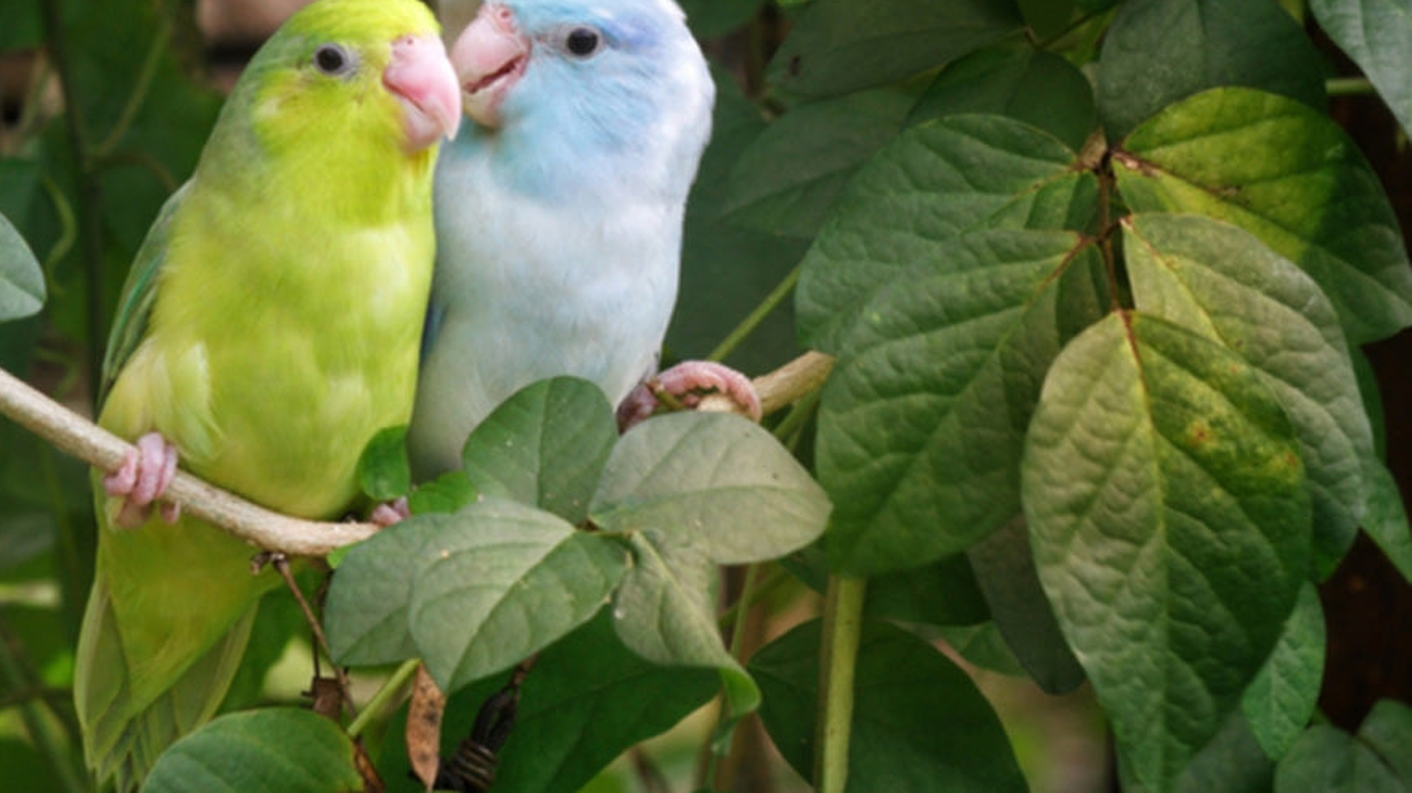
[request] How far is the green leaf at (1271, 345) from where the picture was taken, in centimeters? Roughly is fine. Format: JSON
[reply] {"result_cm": 37}
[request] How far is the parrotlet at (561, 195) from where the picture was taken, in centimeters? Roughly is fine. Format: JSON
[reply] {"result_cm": 43}
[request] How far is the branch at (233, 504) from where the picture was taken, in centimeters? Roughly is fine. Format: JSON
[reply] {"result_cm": 40}
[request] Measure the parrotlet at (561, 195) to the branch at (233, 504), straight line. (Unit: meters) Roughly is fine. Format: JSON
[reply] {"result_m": 0.07}
